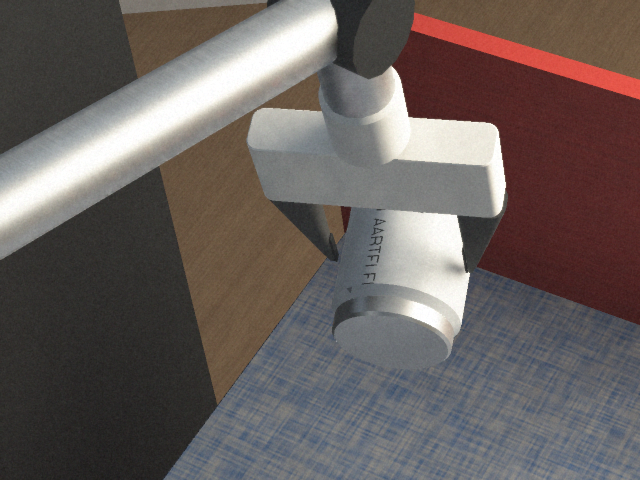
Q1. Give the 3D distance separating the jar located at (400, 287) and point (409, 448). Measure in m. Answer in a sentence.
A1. It comes to 0.41 m.

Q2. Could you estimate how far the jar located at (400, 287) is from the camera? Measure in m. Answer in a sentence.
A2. Its depth is about 1.17 m.

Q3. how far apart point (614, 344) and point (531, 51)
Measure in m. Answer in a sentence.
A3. I get 0.29 m.

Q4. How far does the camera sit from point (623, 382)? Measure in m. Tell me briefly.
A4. Somewhere near 1.57 m.

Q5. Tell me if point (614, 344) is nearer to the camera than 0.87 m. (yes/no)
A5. no

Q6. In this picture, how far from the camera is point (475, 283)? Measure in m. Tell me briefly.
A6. 1.67 m.

